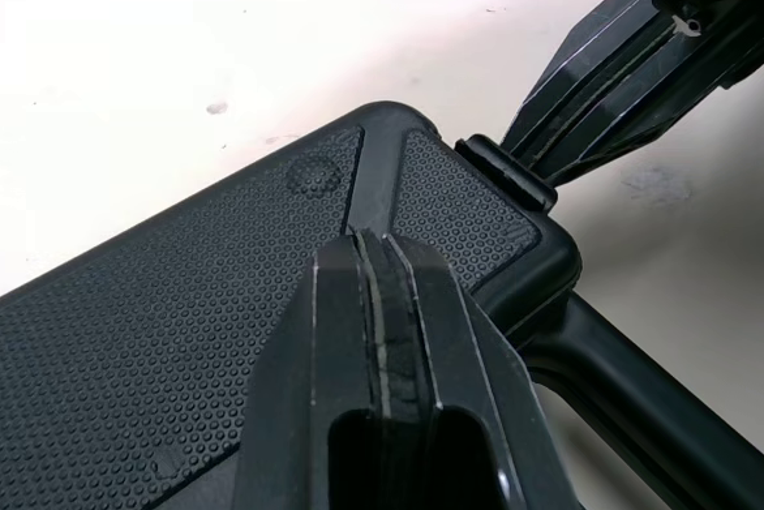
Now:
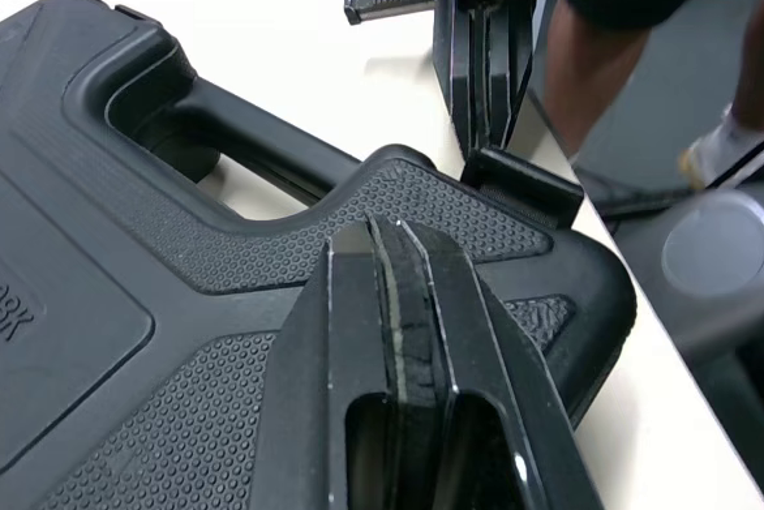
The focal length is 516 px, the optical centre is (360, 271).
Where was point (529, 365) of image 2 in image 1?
on the gripper
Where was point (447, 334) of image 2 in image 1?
on the gripper
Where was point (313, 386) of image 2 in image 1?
on the gripper
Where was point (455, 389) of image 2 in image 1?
on the gripper
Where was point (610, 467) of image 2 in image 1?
out of view
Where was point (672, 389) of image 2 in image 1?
out of view
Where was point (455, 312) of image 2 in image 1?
on the gripper
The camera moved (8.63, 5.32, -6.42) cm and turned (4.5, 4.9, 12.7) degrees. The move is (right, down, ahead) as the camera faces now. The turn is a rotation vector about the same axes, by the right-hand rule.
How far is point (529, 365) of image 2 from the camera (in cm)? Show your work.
In image 1: it moves with the camera, so can't triangulate
Depth ~ 6.2 cm
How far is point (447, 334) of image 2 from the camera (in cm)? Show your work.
In image 1: it moves with the camera, so can't triangulate
Depth ~ 6.2 cm
